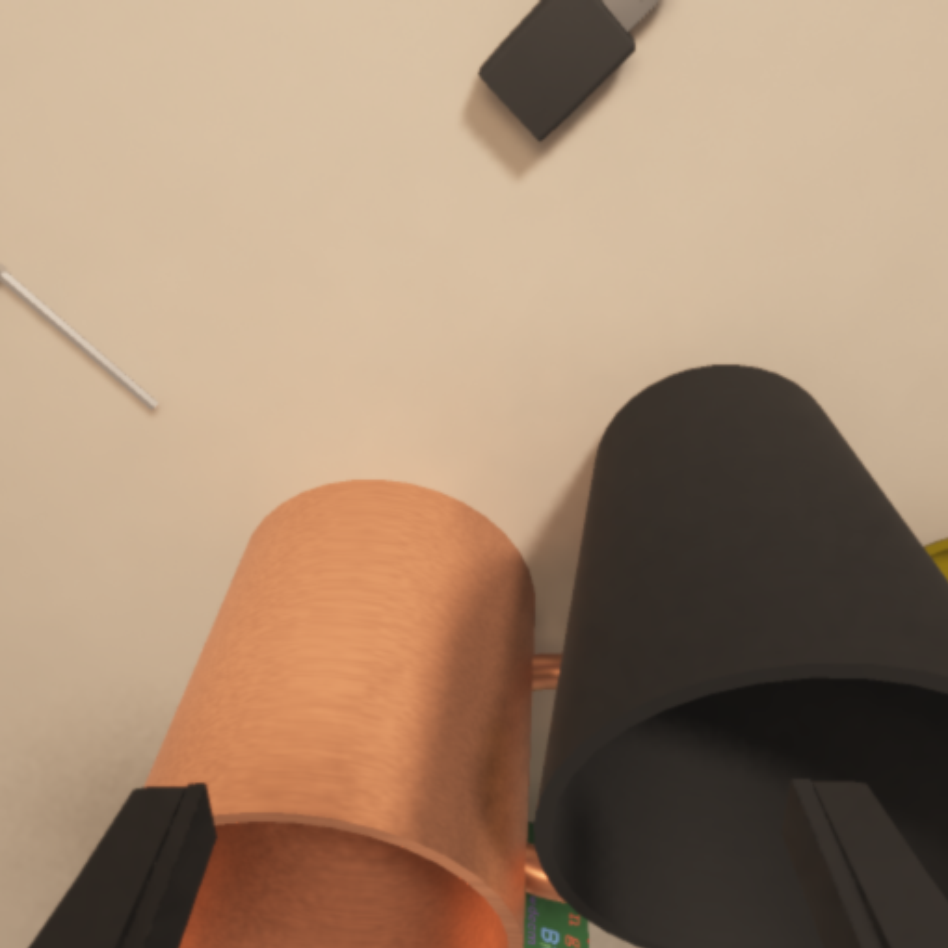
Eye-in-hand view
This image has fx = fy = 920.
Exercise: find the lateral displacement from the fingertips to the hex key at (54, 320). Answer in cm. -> Left: 10.7 centimetres.
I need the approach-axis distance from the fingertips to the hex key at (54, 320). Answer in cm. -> 13.9 centimetres.
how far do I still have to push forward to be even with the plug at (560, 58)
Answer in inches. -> 4.5 inches.
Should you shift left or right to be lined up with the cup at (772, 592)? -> Right.
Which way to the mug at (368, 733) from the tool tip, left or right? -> Left.
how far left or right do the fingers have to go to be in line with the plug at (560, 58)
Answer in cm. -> Right: 1.2 centimetres.
